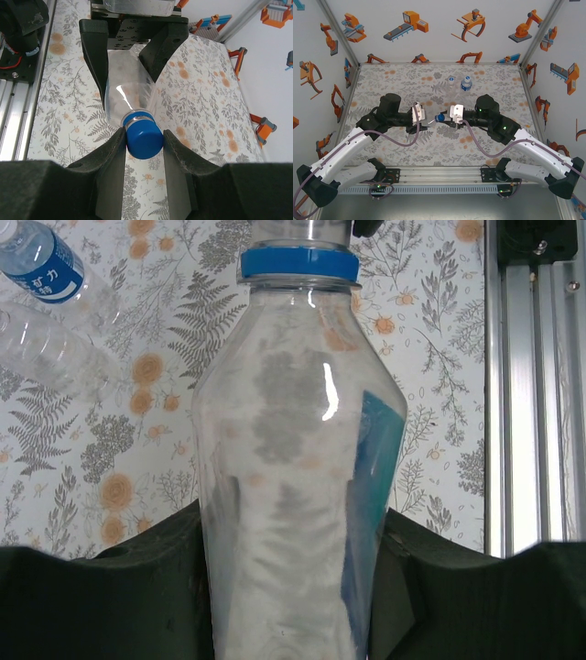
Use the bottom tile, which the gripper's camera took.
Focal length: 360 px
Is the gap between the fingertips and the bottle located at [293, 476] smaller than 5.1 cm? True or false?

False

